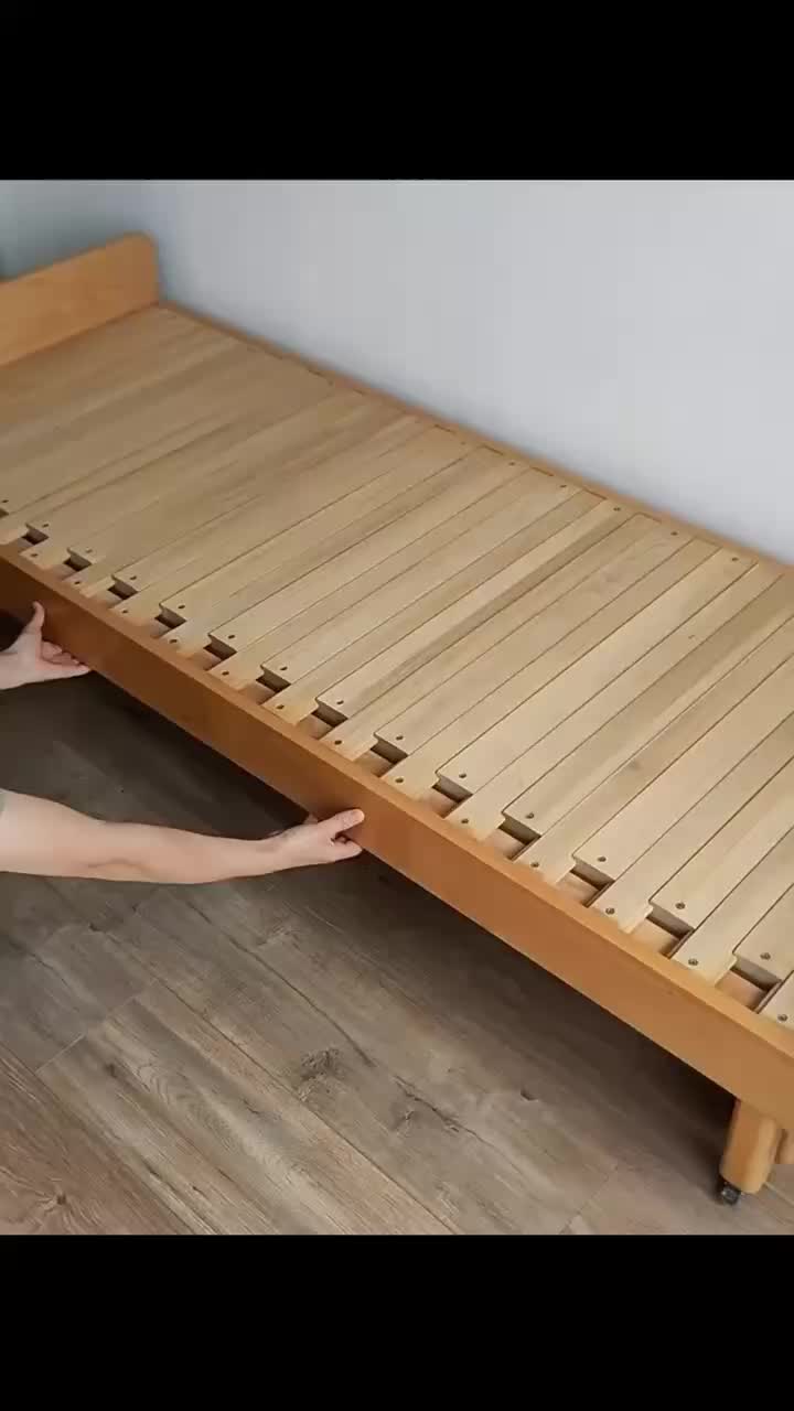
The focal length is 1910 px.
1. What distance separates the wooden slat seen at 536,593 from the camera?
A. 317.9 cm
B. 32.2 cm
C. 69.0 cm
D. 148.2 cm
A
